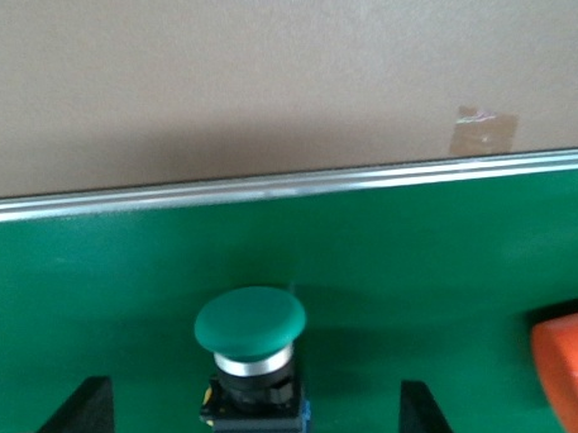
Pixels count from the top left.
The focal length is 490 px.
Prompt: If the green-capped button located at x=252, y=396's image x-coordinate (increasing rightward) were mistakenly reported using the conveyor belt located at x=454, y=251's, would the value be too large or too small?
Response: too large

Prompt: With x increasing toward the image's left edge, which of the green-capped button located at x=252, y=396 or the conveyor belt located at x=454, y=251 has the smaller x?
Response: the conveyor belt

